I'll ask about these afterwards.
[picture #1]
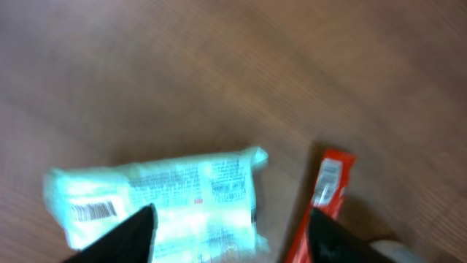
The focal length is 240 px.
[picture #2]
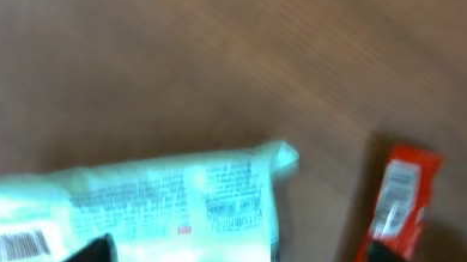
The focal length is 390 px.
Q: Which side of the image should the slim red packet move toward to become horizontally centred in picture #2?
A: left
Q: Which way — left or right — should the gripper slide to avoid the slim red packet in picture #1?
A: left
